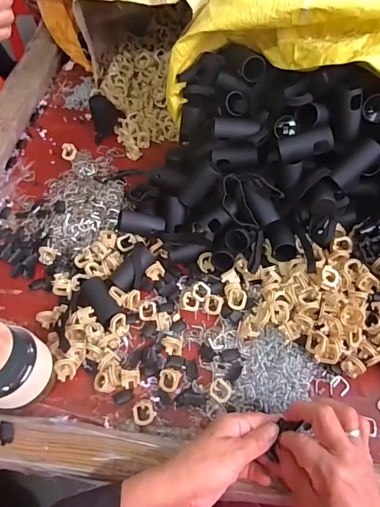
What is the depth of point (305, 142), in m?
0.426
